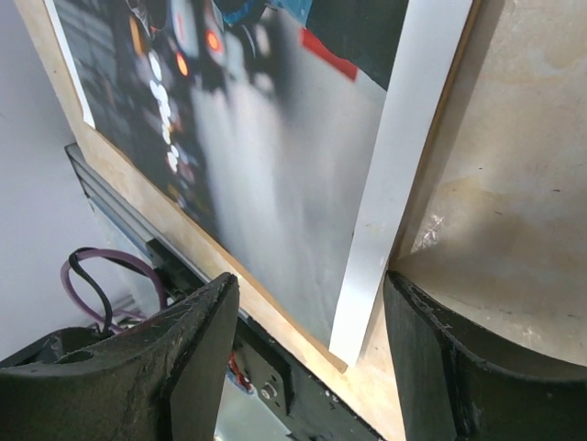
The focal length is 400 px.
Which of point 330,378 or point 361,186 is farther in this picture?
point 330,378

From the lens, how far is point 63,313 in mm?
610

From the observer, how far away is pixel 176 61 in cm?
19.0

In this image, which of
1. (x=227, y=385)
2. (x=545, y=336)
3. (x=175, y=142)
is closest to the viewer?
(x=545, y=336)

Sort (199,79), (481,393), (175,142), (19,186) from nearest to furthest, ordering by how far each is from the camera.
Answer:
1. (481,393)
2. (199,79)
3. (175,142)
4. (19,186)

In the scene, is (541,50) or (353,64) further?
(353,64)

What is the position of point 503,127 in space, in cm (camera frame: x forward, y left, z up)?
(9.1, -5.0, 2.2)

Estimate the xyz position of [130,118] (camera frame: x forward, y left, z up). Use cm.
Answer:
(27.1, 10.8, 6.7)

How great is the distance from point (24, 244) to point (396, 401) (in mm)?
525

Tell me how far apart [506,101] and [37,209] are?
57.4 cm

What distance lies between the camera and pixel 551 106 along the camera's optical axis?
0.265 feet

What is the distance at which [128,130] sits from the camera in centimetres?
28.3

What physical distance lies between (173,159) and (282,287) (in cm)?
10.4

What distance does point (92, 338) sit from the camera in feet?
1.01

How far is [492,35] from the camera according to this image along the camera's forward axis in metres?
0.08

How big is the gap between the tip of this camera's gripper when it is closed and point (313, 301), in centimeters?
5.1

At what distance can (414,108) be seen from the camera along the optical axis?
106 millimetres

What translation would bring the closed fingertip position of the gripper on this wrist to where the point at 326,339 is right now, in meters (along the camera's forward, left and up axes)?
(0.056, -0.010, -0.040)

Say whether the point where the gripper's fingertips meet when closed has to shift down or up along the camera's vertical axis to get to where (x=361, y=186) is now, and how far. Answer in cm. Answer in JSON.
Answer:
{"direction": "up", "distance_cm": 3.3}

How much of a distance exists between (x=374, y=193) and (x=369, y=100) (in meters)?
0.03

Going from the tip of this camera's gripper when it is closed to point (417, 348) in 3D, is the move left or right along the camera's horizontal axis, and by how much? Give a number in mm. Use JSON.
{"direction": "right", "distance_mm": 25}

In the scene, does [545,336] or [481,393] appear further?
[545,336]

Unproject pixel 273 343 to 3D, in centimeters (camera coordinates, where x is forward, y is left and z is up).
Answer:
(28.4, 1.4, -8.7)

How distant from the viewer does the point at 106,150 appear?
0.36 metres

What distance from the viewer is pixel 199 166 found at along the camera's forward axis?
0.22m

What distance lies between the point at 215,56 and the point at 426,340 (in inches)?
5.29

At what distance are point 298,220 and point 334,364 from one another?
0.09m
